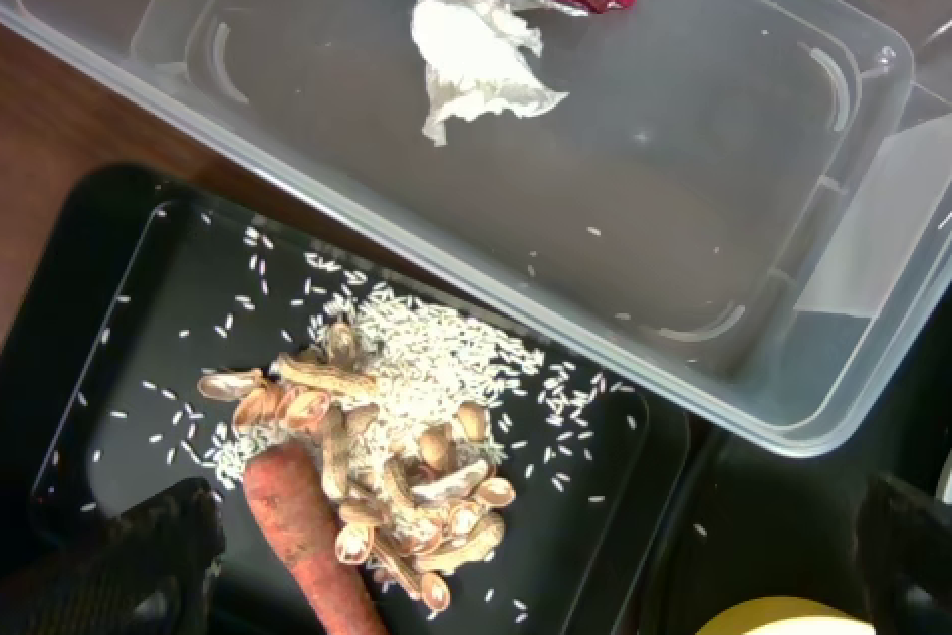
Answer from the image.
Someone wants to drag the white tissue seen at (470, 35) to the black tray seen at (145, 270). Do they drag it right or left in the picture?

left

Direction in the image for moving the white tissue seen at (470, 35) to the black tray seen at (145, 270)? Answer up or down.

down

